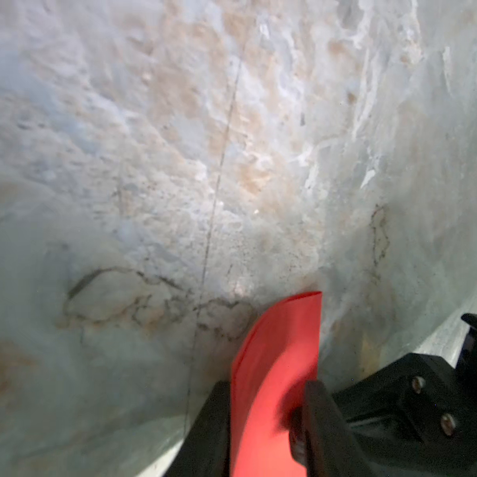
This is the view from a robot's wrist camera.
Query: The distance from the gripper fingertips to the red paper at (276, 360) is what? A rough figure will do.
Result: About 1 centimeter.
